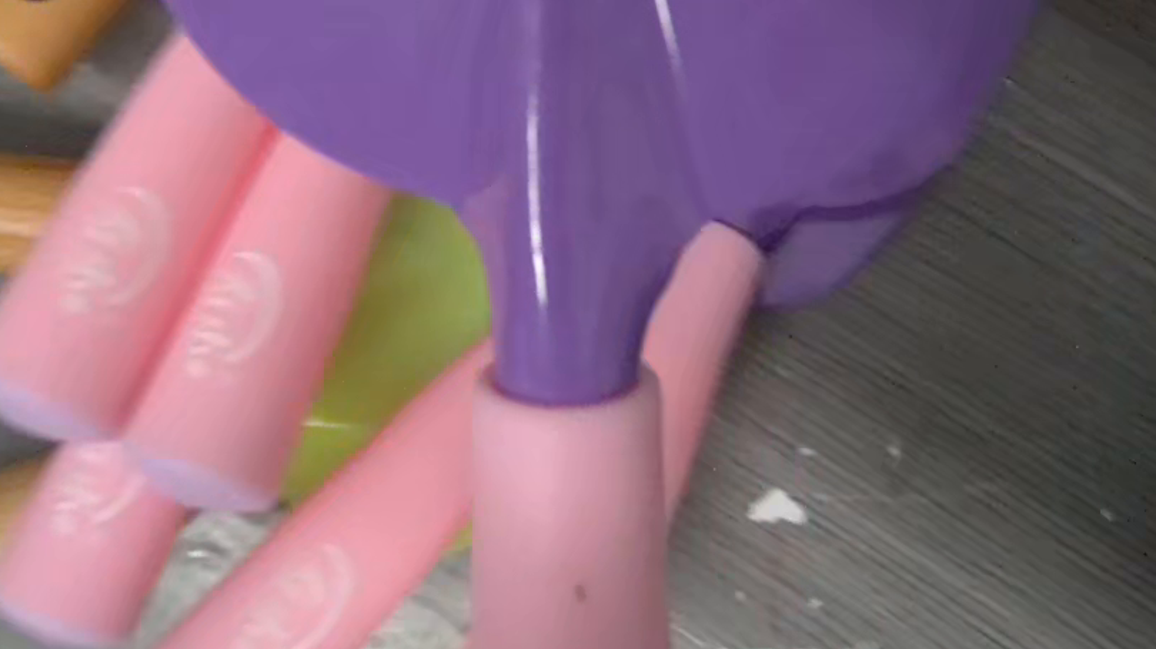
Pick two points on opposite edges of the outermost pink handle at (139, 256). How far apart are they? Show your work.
Physical size ≈ 2.3 cm
Edge pixels: (58, 206), (189, 288)
Size in pixels = √((189 - 58)² + (288 - 206)²) = 155 px
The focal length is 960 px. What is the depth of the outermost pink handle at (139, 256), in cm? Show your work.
Distance = focal length · physical size / size in pixels = 960 · 2.3 / 155 = 14.2 cm
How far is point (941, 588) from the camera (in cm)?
19.8
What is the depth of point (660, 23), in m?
0.078
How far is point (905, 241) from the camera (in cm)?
20.2
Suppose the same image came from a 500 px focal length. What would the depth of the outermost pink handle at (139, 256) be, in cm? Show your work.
Distance = focal length · physical size / size in pixels = 500 · 2.3 / 155 = 7.4 cm
